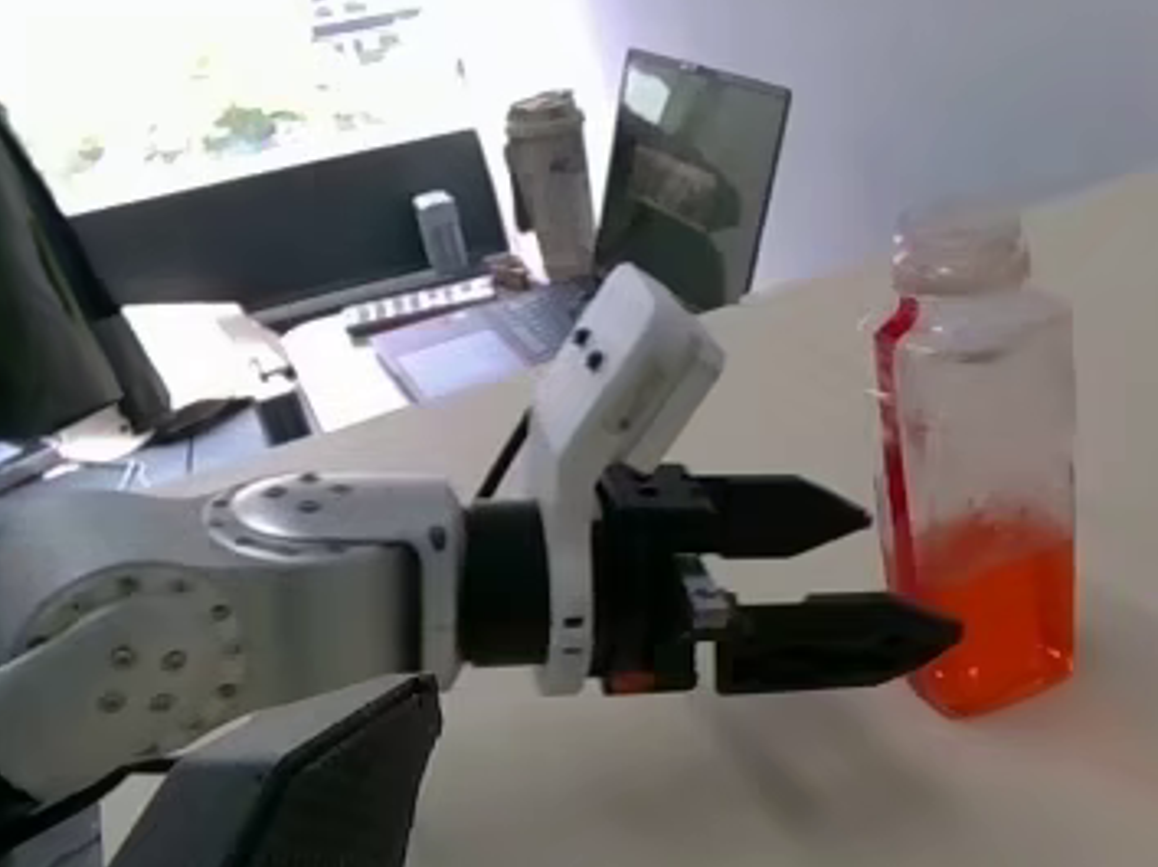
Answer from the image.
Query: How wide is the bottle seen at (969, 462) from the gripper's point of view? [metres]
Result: Best guess: 0.061 m.
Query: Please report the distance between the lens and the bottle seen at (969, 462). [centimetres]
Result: Approximately 37.6 cm.
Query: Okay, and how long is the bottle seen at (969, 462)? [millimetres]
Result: It measures roughly 159 mm.
